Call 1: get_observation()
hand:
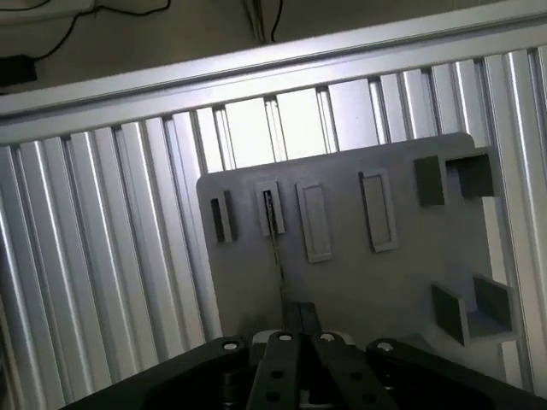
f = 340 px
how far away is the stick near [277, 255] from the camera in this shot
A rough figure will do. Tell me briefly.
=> It's about 0.25 m away.
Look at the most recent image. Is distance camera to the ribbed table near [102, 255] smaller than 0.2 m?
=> Nope
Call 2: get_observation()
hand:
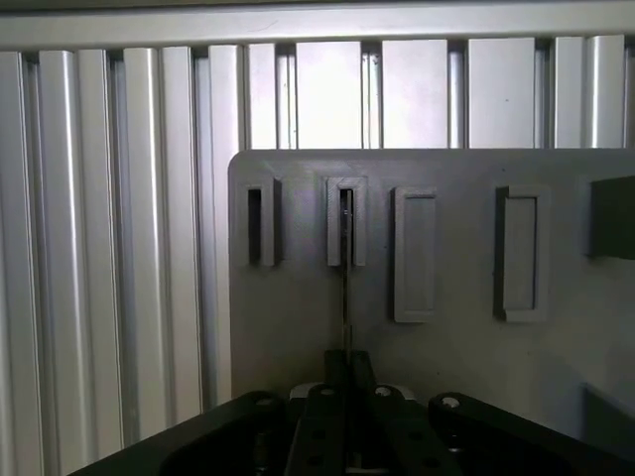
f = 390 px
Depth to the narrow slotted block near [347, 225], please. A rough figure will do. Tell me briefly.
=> 0.16 m, roughly.
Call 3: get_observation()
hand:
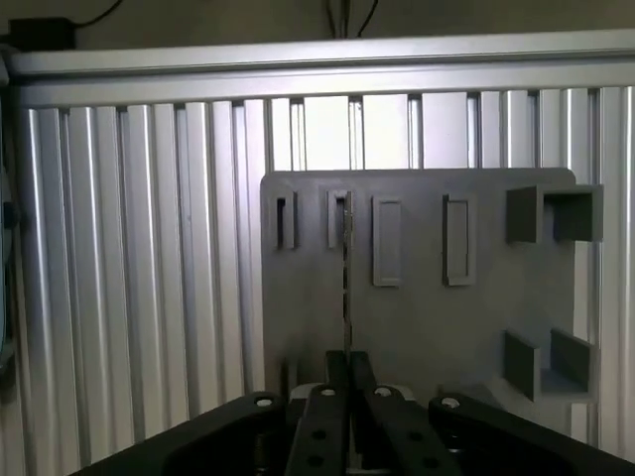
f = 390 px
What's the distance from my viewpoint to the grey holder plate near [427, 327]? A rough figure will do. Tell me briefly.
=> The camera is 0.26 m from the grey holder plate near [427, 327].
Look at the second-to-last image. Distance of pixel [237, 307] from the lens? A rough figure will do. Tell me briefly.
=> About 0.18 m from the camera.
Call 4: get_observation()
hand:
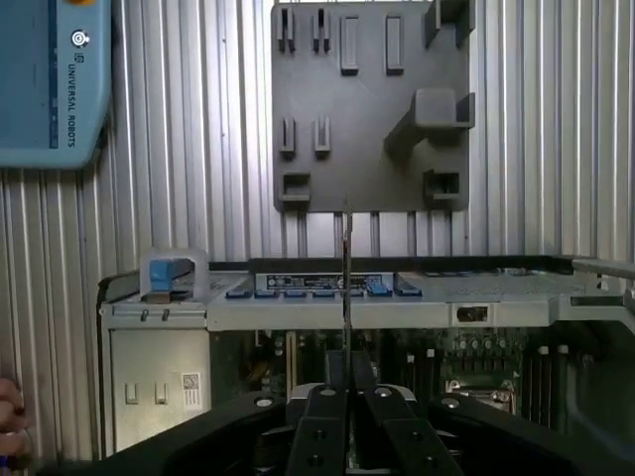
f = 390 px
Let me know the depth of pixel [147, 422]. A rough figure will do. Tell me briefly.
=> 0.26 m or so.
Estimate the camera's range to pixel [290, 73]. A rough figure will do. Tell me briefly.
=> Approximately 0.41 m.
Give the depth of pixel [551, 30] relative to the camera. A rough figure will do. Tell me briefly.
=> Estimated at 0.41 m.
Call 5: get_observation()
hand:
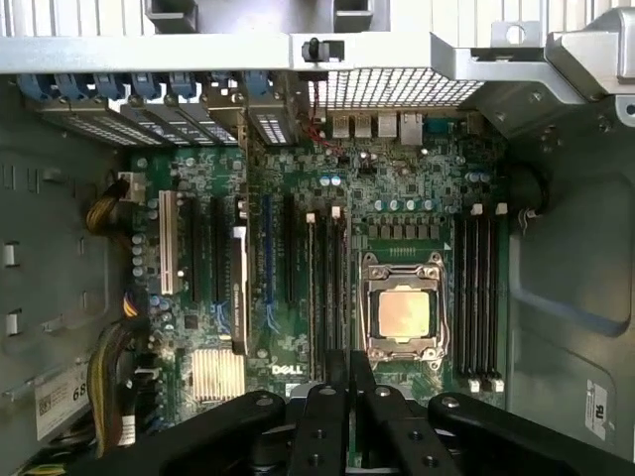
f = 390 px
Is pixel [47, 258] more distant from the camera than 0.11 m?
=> Yep
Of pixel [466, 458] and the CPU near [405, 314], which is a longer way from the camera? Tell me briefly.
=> The CPU near [405, 314] is deeper.
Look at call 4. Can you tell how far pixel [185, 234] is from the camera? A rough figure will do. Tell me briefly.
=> Roughly 0.42 m.
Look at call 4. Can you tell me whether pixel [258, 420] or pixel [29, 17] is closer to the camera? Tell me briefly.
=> Pixel [258, 420], I think.
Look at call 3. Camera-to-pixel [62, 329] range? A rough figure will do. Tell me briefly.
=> 0.27 m.
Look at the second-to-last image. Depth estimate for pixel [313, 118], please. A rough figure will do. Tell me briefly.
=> It's 0.41 m away.
